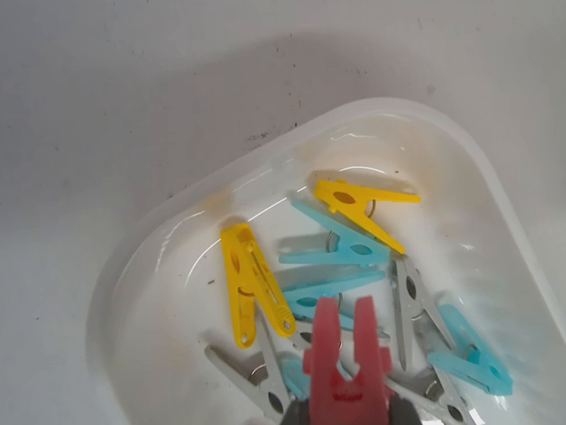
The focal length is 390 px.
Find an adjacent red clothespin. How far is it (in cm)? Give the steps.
Location: (349, 416)
Edges: (309, 403), (387, 403)
Apparent size = 387 - 309 = 78 px
Real size ~ 1.6 cm
Distance = focal length * real size / apparent size = 390 * 1.6 / 78 = 8.0 cm
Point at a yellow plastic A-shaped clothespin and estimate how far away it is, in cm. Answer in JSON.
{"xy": [253, 286], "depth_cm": 19.3}
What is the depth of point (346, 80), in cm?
21.6
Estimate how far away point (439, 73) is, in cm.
22.6
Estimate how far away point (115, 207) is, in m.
0.19
